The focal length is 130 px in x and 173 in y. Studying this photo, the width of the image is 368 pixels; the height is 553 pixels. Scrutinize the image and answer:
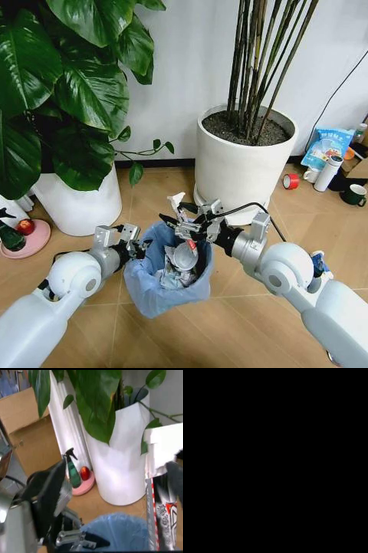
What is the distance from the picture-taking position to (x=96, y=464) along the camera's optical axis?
2.336ft

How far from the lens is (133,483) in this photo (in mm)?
673

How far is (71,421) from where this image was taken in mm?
910

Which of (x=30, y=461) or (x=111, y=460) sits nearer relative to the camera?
(x=111, y=460)

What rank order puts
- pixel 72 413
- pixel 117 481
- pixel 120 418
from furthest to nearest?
pixel 72 413 > pixel 117 481 > pixel 120 418

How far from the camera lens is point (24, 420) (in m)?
0.922

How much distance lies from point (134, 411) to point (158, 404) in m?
0.447

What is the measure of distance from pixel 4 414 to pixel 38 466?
1.159ft

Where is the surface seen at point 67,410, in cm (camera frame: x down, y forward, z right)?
(-25.4, 88.6, -15.8)

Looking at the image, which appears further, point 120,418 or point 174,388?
point 174,388

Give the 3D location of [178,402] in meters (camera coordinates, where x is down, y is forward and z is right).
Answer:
(-0.273, 0.758, 0.534)

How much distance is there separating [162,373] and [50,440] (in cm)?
87.1

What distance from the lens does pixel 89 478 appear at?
0.981m

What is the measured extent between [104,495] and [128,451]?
10.82 inches

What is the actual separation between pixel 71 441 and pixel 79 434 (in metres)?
0.085

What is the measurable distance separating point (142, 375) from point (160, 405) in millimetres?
200

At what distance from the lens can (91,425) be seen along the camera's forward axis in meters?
0.493

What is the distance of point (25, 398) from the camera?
909 millimetres

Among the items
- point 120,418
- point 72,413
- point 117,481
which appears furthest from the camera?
point 72,413

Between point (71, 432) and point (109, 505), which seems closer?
point (109, 505)

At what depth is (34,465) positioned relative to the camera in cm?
105.4

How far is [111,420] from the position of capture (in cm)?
43.6

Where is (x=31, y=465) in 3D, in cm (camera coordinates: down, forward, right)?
(2.3, 104.4, -45.7)
